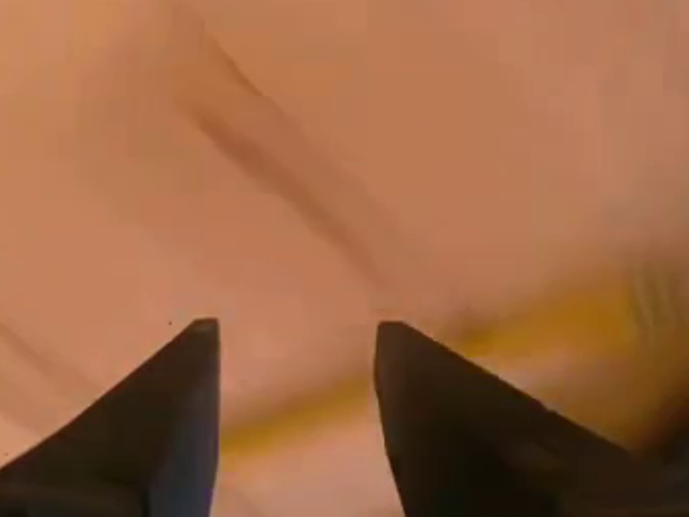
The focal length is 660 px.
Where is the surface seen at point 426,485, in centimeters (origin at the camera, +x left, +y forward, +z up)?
(-0.9, 8.2, -2.7)

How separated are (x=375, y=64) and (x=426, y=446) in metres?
0.120

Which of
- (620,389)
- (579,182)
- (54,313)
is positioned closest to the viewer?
(54,313)

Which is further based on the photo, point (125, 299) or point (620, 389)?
point (620, 389)

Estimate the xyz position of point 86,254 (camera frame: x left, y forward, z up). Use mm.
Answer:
(71, 173, 1)

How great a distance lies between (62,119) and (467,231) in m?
0.119

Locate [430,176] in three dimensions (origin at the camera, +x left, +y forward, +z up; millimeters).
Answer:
(-23, 193, 23)

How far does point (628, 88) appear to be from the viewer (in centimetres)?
19.9

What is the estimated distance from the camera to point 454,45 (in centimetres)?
18.1

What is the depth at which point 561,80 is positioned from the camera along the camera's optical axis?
0.192 meters

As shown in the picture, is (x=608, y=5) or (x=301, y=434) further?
(x=301, y=434)

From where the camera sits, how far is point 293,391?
207mm

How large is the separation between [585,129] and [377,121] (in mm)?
62

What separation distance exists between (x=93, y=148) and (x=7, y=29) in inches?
1.39

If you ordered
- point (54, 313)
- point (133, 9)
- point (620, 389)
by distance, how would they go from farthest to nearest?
point (620, 389)
point (54, 313)
point (133, 9)

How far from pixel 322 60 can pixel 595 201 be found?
9.5 centimetres

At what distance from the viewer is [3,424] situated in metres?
0.184

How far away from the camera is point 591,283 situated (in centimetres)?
22.0

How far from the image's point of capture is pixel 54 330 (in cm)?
17.8

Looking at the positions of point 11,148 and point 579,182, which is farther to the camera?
point 579,182

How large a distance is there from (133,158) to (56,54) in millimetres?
32

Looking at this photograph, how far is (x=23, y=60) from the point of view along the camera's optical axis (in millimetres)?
151

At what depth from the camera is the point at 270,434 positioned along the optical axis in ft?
0.689
